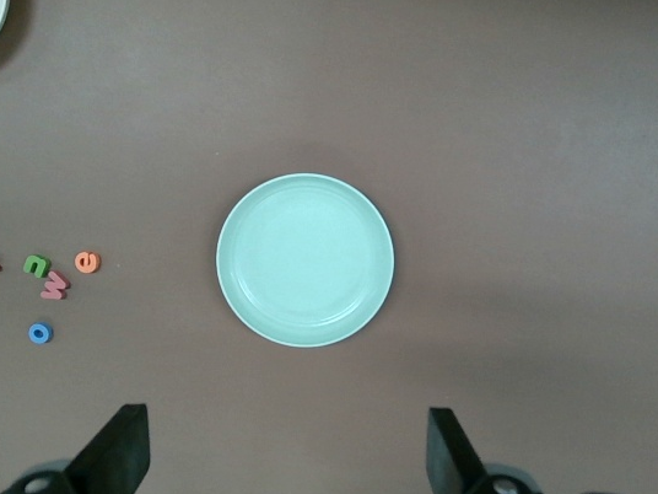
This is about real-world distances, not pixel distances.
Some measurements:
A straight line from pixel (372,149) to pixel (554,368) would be 345 mm long.
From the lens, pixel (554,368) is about 580 mm away.
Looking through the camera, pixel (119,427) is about 131 mm away.
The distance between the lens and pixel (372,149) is 536 mm.
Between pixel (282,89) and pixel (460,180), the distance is 225 mm.
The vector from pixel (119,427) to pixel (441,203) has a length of 466 mm.
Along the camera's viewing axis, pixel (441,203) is 546 mm out.
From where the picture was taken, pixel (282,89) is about 525 mm away.
